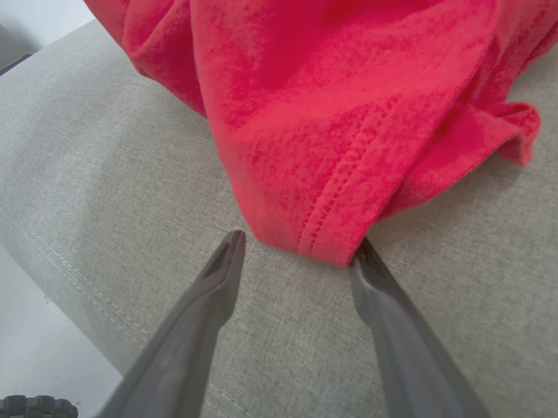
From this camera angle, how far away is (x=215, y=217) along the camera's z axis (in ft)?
0.449

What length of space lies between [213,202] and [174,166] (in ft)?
0.124

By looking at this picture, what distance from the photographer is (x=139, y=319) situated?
126 millimetres

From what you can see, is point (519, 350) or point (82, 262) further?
point (82, 262)

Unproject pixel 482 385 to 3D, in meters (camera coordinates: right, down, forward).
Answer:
(0.055, 0.048, 0.069)

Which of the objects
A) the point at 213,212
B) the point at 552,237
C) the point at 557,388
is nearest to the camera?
the point at 557,388

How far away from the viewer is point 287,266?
0.374 ft

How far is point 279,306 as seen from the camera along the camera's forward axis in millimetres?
106

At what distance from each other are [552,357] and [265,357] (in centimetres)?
8.5

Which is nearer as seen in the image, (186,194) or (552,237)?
(552,237)

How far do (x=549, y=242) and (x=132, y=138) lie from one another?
0.209 m

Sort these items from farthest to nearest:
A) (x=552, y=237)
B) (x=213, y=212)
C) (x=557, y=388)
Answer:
(x=213, y=212) → (x=552, y=237) → (x=557, y=388)

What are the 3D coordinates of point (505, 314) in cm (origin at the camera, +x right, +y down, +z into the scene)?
(6.7, 3.1, 7.6)

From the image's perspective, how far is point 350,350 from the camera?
0.088 metres

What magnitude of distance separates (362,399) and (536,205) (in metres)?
0.088

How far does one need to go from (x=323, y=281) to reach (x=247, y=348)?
3.7 centimetres

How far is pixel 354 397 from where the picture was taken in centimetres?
8.0

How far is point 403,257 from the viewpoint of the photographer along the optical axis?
0.324 feet

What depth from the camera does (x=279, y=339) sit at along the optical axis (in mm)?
99

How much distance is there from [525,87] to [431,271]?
103 millimetres

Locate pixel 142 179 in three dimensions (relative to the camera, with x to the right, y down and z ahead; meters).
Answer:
(-0.073, -0.016, 0.163)

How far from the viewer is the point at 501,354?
0.071 metres
